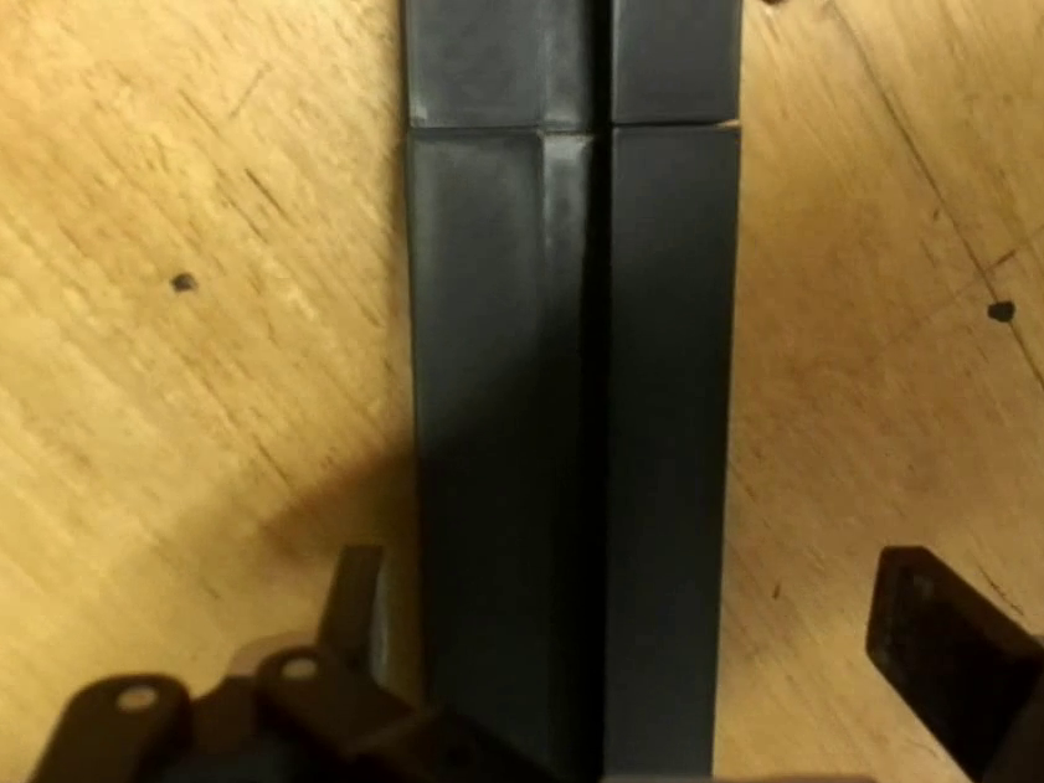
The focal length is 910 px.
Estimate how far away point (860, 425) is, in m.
0.21
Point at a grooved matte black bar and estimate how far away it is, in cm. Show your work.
Position in the image: (674, 35)
Edge pixels: (611, 62), (739, 62)
Size in pixels = 739 - 611 = 128 px
Real size ≈ 2.5 cm
Depth = focal length * real size / size in pixels = 910 * 2.5 / 128 = 17.8 cm
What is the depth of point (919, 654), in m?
0.14
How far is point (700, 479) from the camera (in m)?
0.19
